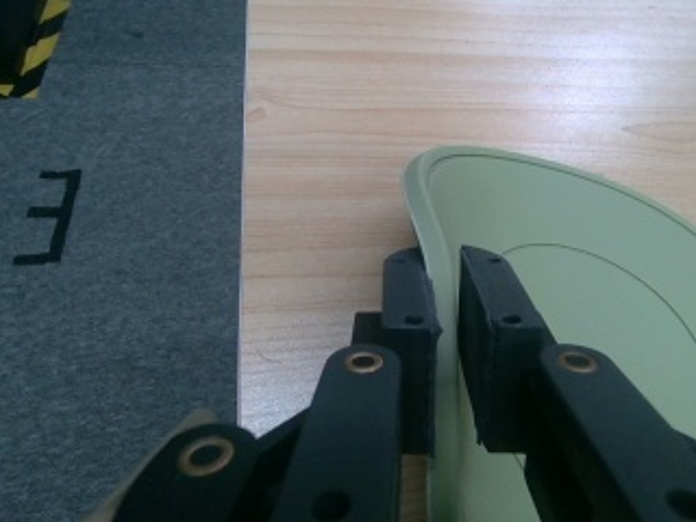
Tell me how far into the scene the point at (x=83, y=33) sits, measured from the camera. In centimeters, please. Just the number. 113.7
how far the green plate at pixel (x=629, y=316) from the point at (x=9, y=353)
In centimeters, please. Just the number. 88.8
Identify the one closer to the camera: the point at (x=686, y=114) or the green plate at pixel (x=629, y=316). green plate at pixel (x=629, y=316)
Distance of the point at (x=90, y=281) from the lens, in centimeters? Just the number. 83.8
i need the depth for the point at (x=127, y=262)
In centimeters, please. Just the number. 85.7
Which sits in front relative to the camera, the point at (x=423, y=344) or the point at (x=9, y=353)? point at (x=423, y=344)
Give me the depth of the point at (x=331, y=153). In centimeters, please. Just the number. 18.2
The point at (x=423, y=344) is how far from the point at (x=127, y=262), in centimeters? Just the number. 87.3
